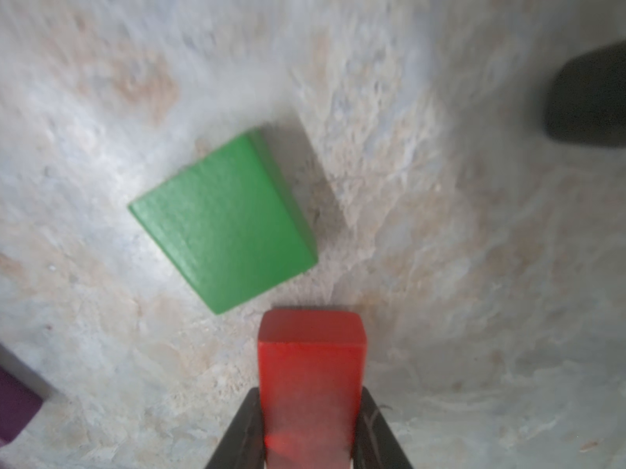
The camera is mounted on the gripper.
How far is the surface at (529, 233) from where the picture was taken?
A) 8.4 centimeters
B) 4.1 centimeters
C) 5.8 centimeters
D) 12.0 centimeters
A
So how much further back is the surface at (470, 326) than the surface at (168, 61), then?
A) 3.6 centimeters
B) 1.7 centimeters
A
In the actual world, the surface at (529, 233) is how far from the surface at (470, 326)?
A) 3.6 centimeters
B) 6.0 centimeters
C) 1.3 centimeters
D) 2.1 centimeters
A
